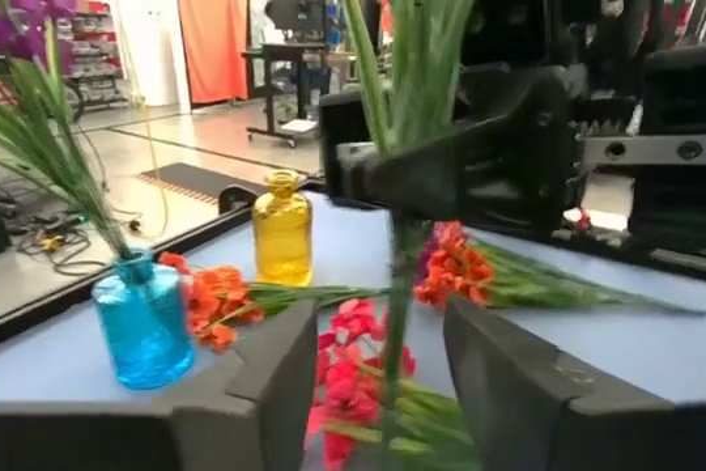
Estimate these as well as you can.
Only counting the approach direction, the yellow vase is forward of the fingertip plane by 32.4 cm.
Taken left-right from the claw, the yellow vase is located 7.4 cm left.
